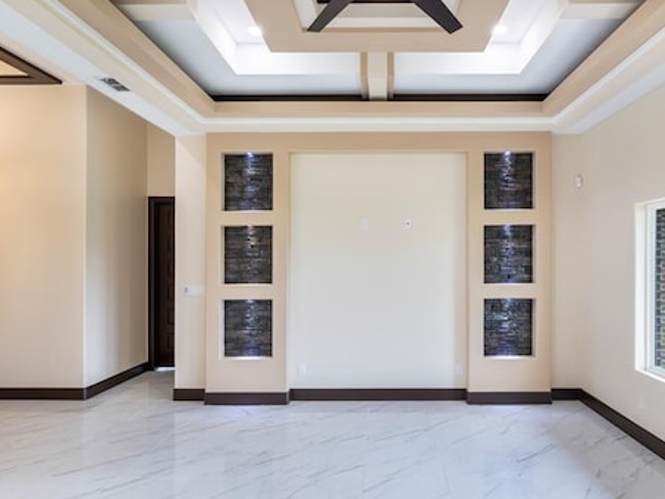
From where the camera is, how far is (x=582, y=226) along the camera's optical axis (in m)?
4.84

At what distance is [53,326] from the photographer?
5.39 metres

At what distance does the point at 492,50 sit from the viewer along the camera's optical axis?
399cm

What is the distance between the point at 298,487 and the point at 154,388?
126 inches

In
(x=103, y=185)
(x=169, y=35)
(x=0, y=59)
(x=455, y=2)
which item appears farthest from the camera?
(x=103, y=185)

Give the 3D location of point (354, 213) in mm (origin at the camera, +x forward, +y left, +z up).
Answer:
(5156, -252, 388)

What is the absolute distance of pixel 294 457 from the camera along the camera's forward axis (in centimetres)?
372

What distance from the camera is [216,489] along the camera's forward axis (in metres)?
3.25

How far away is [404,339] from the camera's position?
16.7ft

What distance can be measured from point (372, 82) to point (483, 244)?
203 cm

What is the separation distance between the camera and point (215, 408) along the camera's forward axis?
4988mm

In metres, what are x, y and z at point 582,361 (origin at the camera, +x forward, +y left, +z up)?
(4.82, -2.64, -1.19)

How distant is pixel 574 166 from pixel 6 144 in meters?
6.06

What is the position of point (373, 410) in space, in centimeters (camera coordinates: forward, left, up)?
(477, -42, -161)

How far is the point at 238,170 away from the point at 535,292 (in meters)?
3.43

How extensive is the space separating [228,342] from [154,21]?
319 cm

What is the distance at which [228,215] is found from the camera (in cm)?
521

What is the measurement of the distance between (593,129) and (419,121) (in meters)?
1.75

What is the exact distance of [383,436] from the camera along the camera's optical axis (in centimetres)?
406

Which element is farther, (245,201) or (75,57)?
(245,201)

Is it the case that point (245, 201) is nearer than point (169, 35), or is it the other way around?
point (169, 35)

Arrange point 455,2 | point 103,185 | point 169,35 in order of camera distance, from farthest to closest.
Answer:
1. point 103,185
2. point 169,35
3. point 455,2

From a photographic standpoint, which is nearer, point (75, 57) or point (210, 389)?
point (75, 57)
